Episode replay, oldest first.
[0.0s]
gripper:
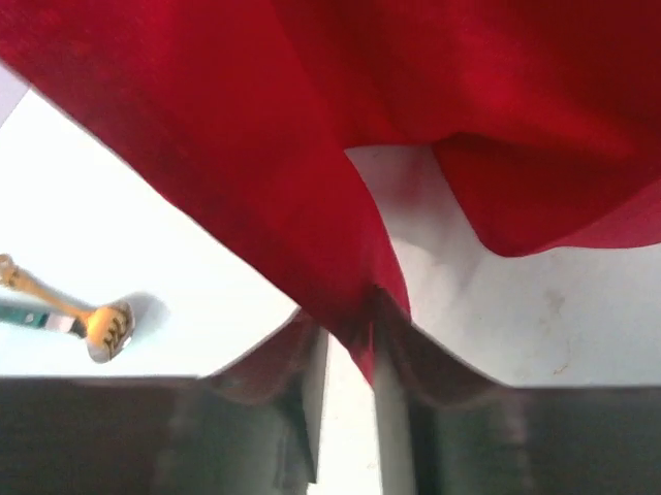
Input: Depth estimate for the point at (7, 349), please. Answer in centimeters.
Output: 34.2 cm
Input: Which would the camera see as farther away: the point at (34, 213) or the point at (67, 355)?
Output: the point at (34, 213)
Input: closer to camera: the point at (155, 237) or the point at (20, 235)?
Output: the point at (155, 237)
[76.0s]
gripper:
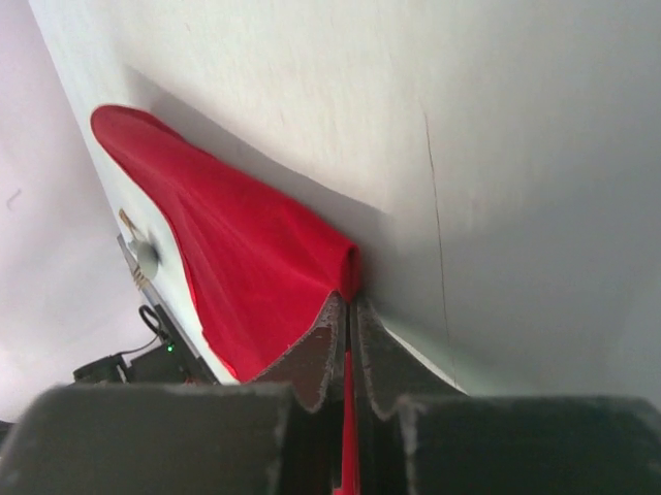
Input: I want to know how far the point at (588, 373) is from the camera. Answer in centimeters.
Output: 8.6 cm
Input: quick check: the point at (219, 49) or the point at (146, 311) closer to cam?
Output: the point at (219, 49)
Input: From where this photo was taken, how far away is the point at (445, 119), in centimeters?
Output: 9.1 cm
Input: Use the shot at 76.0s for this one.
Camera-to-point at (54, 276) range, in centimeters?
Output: 78.3 cm
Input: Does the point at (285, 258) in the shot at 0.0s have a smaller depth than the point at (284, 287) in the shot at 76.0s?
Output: yes
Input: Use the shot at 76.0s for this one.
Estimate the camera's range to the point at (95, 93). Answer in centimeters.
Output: 42.0 cm
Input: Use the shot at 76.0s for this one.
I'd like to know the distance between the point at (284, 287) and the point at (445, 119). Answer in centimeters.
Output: 11.0 cm
